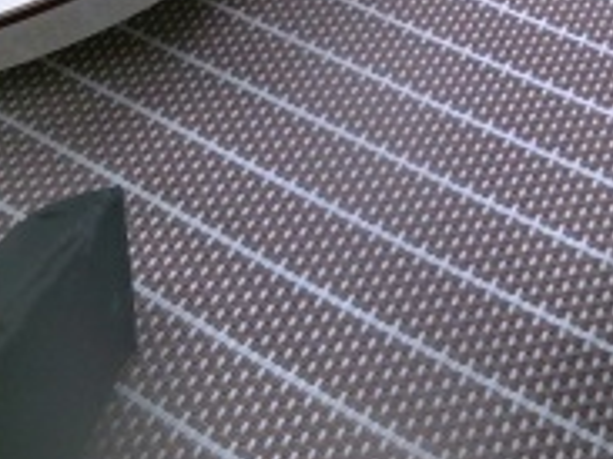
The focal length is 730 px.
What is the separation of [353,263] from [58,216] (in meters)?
0.045

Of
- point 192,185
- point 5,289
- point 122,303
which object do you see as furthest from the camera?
point 192,185

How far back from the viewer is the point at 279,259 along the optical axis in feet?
0.360

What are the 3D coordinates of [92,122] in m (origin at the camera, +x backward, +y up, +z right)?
(-0.122, 0.018, -0.036)

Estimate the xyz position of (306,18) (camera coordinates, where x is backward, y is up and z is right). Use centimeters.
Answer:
(-13.0, 3.8, 0.0)

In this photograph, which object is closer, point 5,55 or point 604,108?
point 5,55

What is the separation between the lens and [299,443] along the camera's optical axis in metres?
0.098

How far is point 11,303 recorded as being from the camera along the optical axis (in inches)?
2.57

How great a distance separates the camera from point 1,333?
62 mm

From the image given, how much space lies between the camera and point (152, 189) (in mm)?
116

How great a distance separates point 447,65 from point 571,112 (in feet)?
0.073

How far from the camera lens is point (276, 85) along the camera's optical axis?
124 mm

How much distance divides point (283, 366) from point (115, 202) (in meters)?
0.034

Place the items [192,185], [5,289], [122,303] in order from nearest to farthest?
1. [5,289]
2. [122,303]
3. [192,185]

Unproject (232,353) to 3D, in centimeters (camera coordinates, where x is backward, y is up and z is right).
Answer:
(-10.4, -1.7, -1.0)

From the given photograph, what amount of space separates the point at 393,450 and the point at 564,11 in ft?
0.275

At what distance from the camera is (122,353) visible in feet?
0.331

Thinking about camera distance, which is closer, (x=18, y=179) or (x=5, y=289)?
(x=5, y=289)

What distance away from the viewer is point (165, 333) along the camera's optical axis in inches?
4.15

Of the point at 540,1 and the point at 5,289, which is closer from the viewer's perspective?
the point at 5,289

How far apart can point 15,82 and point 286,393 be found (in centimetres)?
7.2

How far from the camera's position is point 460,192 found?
113 mm

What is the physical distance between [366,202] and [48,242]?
0.172ft
